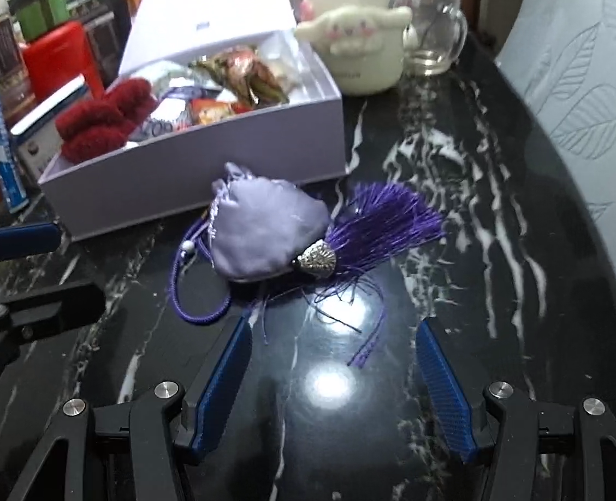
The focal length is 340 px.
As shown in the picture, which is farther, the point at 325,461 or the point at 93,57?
the point at 93,57

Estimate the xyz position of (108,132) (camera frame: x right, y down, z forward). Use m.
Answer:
(-0.151, -0.085, 0.209)

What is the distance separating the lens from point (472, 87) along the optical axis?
305 millimetres

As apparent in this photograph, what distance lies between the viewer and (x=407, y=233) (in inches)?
7.20

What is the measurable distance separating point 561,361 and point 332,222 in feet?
0.487

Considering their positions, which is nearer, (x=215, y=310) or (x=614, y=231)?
(x=215, y=310)

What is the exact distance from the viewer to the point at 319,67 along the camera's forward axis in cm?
23.4

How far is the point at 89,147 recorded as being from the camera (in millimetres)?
200

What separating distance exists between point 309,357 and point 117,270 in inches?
5.50

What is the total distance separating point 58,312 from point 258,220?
0.101 metres

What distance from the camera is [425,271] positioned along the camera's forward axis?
0.167 m

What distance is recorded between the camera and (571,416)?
6.1cm

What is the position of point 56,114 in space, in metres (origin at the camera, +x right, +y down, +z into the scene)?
(-0.288, -0.146, 0.278)

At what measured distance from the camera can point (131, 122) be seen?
234 mm

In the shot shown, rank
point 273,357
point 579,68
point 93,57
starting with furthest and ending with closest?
1. point 93,57
2. point 579,68
3. point 273,357

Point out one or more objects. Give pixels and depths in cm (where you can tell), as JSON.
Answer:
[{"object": "plush dog", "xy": [352, 29], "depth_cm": 22.8}, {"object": "lilac satin pouch", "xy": [265, 237], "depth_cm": 16.0}, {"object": "red case", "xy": [57, 62]}, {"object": "glass mug", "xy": [434, 29]}]

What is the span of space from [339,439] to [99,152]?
0.237m

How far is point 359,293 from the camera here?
6.48 inches
